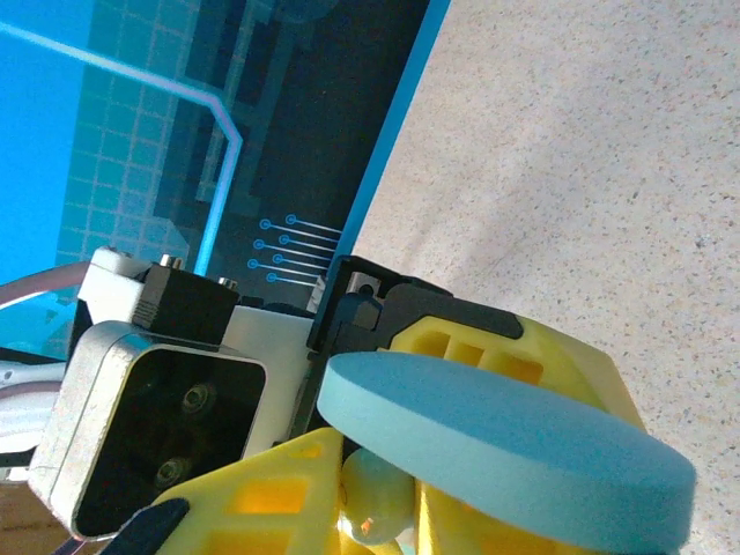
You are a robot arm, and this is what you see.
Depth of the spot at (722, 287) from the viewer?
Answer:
12 inches
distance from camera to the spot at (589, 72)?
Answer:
16 inches
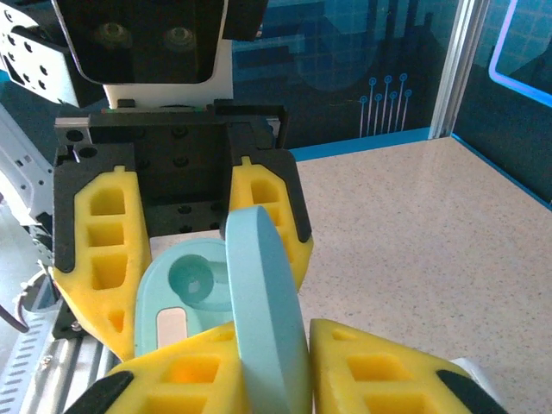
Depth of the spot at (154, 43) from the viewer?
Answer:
4 inches
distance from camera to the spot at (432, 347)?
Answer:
16 inches
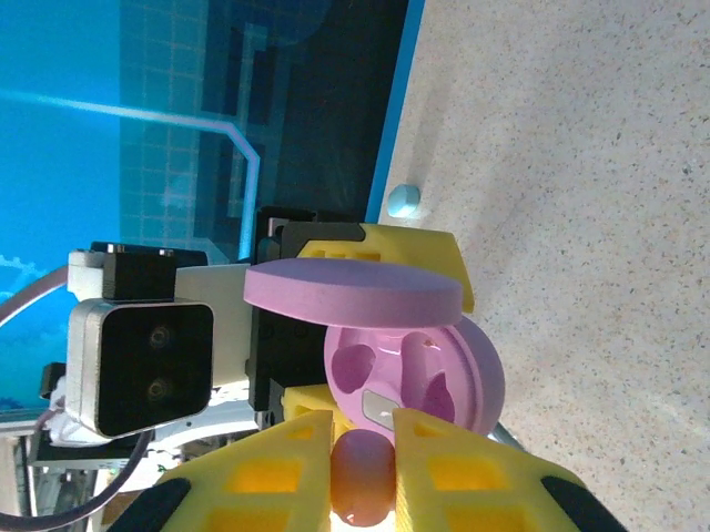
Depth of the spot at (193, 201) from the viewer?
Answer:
28 inches
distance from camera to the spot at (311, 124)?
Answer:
28 inches
